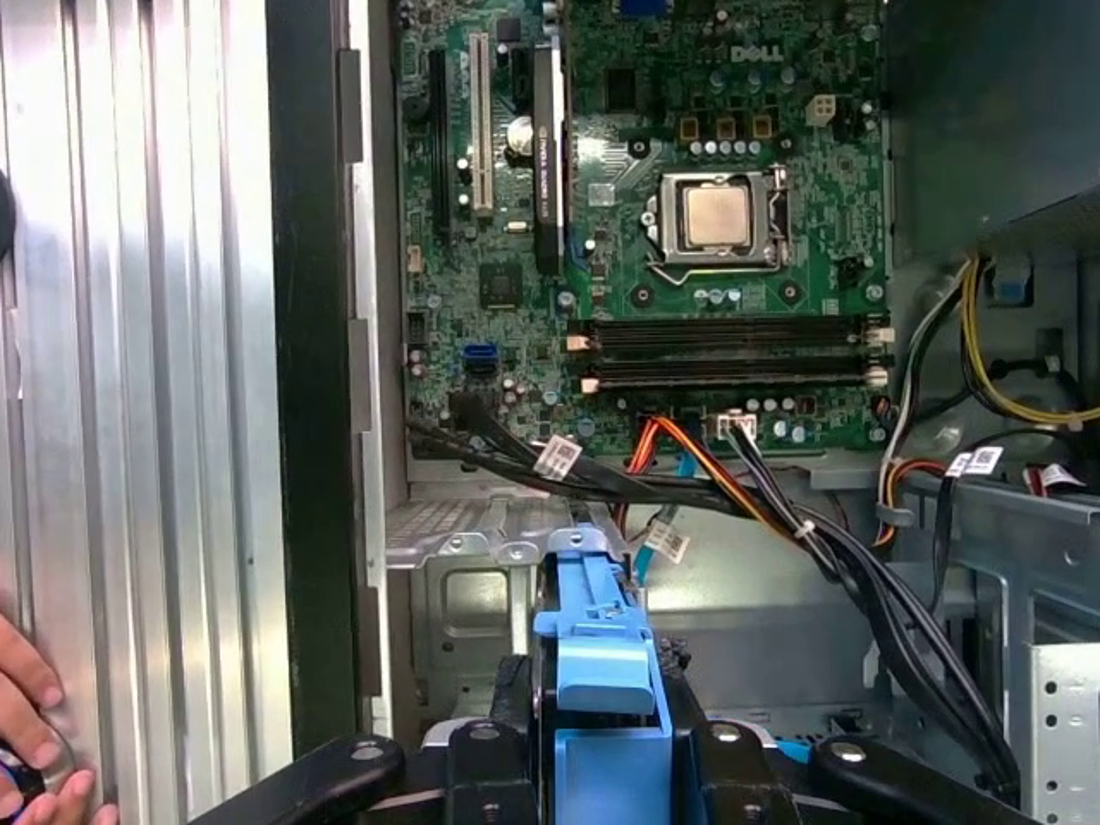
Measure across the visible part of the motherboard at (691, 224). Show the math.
Actual span ≈ 24.4 cm
Opposite edges: (405, 229), (884, 221)
Apparent span = sqrt((884 - 405)^2 + (229 - 221)^2) = 479 px
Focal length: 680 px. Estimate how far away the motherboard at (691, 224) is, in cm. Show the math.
Depth = focal length * actual span / apparent span = 680 * 24.4 / 479 = 34.6 cm
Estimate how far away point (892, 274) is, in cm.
35.3
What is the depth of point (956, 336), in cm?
35.2
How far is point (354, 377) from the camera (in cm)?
19.0
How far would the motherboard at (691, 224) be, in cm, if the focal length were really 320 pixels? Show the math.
Depth = focal length * actual span / apparent span = 320 * 24.4 / 479 = 16.3 cm
